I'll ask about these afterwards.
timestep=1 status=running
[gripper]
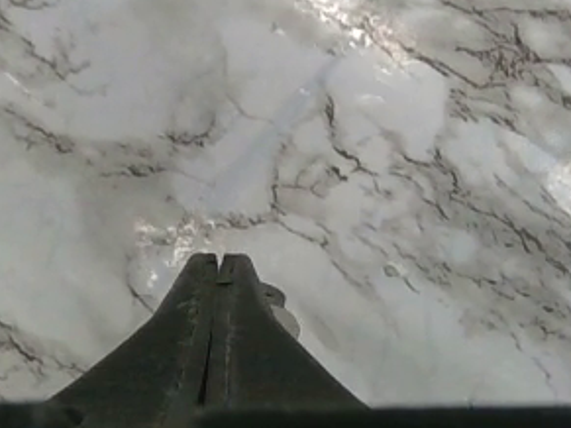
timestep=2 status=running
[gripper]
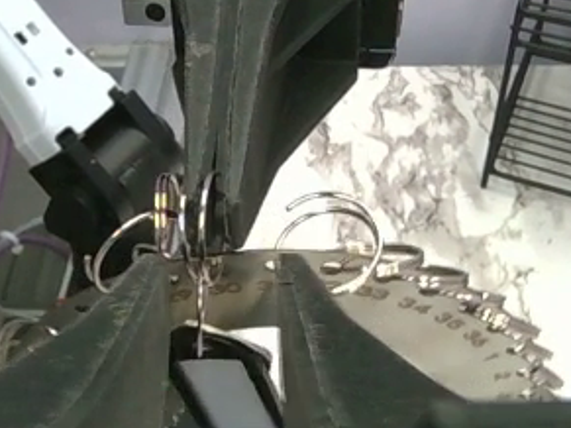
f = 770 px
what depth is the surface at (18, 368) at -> 0.092 m
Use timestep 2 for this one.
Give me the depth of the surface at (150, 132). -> 0.495 m
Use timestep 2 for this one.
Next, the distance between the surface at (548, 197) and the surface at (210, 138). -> 0.524 m
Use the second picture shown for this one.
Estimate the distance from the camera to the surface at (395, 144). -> 0.673 m
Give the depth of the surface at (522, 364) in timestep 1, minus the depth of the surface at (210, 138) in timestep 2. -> 0.106 m
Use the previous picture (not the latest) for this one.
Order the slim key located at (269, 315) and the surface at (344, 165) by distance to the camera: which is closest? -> the slim key located at (269, 315)
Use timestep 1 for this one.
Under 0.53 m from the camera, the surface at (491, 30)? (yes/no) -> yes
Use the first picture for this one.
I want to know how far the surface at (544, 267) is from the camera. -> 0.254 m
